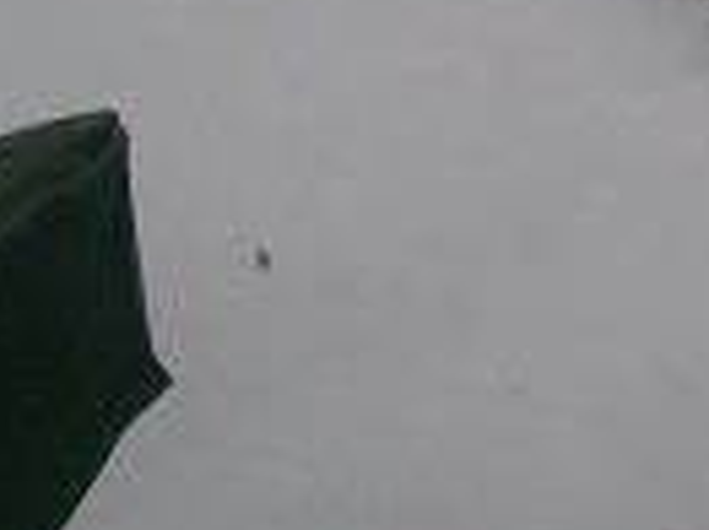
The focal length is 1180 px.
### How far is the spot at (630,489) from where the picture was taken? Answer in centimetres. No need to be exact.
16

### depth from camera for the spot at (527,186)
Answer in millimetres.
193

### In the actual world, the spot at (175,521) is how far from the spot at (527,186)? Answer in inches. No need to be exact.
3

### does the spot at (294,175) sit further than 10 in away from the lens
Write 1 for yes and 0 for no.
0

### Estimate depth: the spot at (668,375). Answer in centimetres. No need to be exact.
17

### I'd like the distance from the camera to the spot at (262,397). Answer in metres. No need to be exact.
0.17

